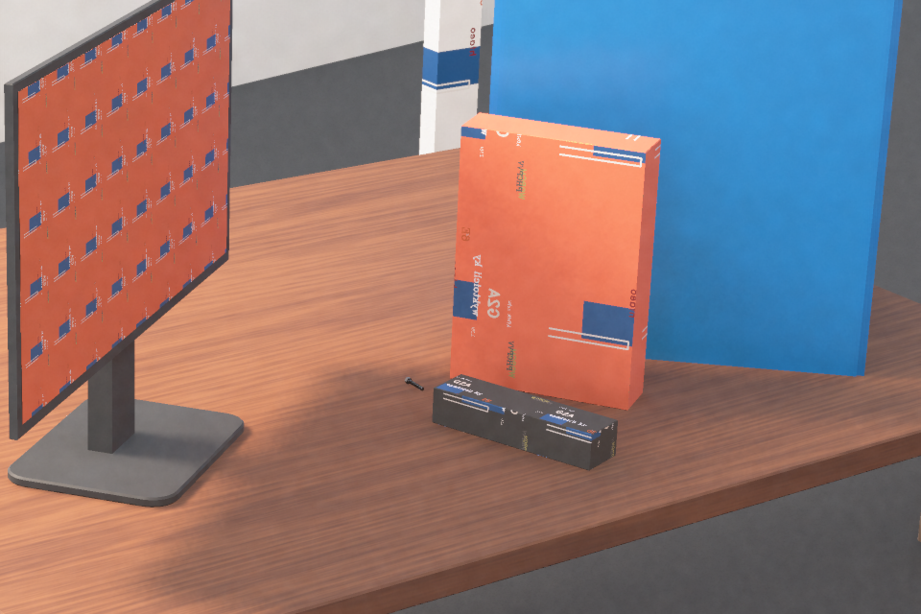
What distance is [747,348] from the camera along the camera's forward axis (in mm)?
2868

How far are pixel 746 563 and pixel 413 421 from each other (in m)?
1.352

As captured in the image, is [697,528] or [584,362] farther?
[697,528]

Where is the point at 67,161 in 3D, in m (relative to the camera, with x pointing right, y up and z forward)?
(-0.341, 0.126, 2.335)

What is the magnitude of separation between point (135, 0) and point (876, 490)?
2401 millimetres

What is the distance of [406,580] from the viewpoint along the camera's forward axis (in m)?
2.357

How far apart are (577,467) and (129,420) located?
0.434 metres

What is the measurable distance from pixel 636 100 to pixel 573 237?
0.181 metres

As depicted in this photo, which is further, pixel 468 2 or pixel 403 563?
pixel 468 2

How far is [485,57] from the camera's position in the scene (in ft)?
21.596

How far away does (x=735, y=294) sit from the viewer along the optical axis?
2849 millimetres

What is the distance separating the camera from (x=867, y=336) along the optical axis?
2851 millimetres

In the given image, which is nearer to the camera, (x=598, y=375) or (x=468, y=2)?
(x=598, y=375)

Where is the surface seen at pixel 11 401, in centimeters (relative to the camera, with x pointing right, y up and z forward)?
(-38.5, -8.1, 230.3)

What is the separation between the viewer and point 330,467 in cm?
257.7

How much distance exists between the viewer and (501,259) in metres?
2.742

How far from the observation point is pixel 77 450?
2.564 metres
